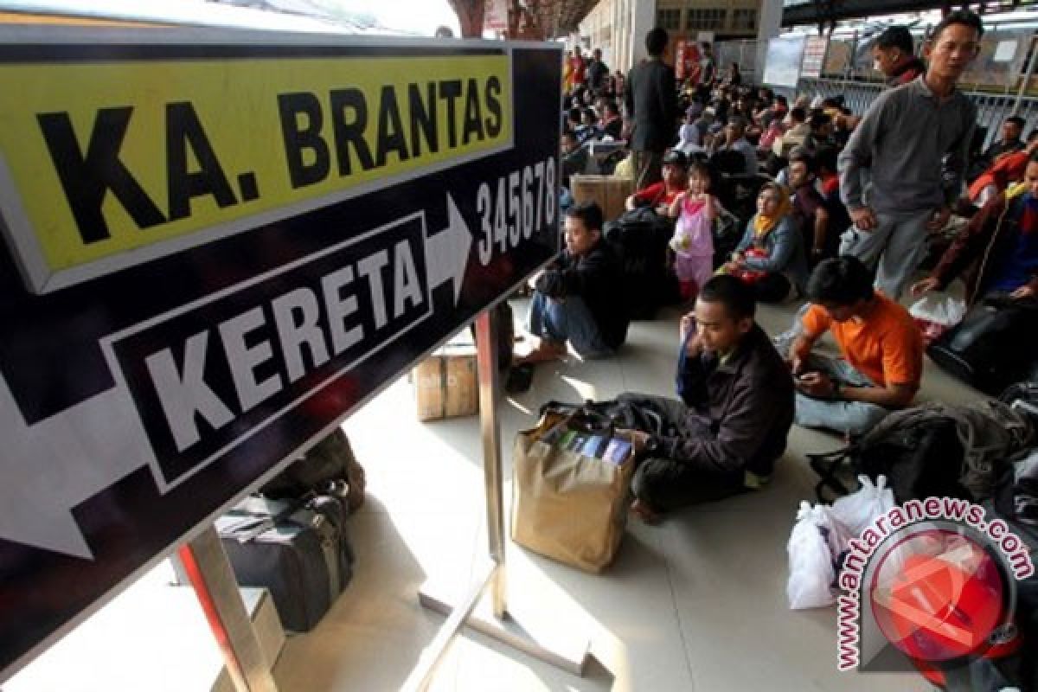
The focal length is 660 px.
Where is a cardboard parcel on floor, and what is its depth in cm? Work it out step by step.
Location: (570, 495)
Endpoints: (547, 412), (592, 572)
Span in the image = sqrt((592 - 547)^2 + (572 - 412)^2) = 166 px
Actual span: about 52.3 cm
Distance = focal length * actual span / span in the image = 660 * 52.3 / 166 = 207.9 cm
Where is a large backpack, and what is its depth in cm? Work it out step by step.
Location: (643, 260)
Endpoints: (635, 208), (652, 317)
Span in the image = sqrt((652 - 635)^2 + (317 - 208)^2) = 110 px
Actual span: about 66.6 cm
Distance = focal length * actual span / span in the image = 660 * 66.6 / 110 = 399.6 cm
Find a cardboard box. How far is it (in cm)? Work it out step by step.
Location: (447, 383)
Endpoints: (432, 419), (464, 343)
Span in the image = sqrt((464 - 432)^2 + (419 - 343)^2) = 82 px
Actual span: about 35.7 cm
Distance = focal length * actual span / span in the image = 660 * 35.7 / 82 = 287.3 cm
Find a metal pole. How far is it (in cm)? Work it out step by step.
Location: (492, 444)
Endpoints: (486, 311), (498, 617)
Span in the image = sqrt((498 - 486)^2 + (617 - 311)^2) = 306 px
Actual span: about 76.2 cm
Distance = focal length * actual span / span in the image = 660 * 76.2 / 306 = 164.4 cm
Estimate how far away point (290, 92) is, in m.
0.862
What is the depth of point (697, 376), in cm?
249.2
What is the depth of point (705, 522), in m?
2.378
